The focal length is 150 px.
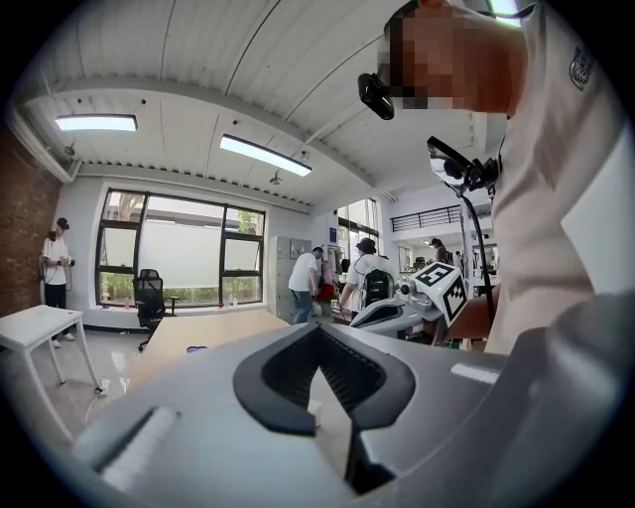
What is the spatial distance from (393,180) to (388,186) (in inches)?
6.04

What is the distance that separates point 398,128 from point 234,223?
150.61 inches

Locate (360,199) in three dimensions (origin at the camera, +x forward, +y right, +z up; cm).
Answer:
(322.4, 102.5, 116.0)

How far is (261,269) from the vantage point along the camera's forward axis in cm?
381.0

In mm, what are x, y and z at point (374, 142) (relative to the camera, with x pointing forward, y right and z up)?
(1890, 895, 1647)

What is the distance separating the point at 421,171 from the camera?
7.118 feet

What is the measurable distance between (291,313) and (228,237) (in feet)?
7.77

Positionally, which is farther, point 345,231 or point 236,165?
point 345,231

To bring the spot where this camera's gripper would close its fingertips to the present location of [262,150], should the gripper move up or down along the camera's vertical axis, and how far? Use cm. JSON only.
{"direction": "up", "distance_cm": 131.8}

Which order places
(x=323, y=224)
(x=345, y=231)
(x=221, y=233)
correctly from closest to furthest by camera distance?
(x=221, y=233) → (x=323, y=224) → (x=345, y=231)

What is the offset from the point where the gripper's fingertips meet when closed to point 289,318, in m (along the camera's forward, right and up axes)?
(3.239, -0.632, -1.571)

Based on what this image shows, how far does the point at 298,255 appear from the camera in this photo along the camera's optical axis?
3.65 metres

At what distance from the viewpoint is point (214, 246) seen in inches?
123.59

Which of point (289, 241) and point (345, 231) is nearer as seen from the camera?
point (289, 241)

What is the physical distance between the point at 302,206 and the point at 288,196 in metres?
0.57

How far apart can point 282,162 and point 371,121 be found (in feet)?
4.33

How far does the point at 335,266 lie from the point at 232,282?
290.4 centimetres

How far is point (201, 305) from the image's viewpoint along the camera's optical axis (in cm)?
283.5

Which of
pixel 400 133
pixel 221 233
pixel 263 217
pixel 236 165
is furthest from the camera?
pixel 263 217

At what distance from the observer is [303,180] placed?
304.0 cm

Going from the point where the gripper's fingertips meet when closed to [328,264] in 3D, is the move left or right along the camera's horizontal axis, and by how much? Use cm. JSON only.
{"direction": "right", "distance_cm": 39.0}

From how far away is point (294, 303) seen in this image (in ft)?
11.37

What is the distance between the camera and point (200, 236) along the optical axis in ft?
9.67

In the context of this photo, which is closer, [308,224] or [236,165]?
[236,165]

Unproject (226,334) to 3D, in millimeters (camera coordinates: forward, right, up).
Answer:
(923, -654, -621)

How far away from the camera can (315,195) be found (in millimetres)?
3849

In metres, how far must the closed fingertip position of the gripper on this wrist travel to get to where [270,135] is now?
2.45
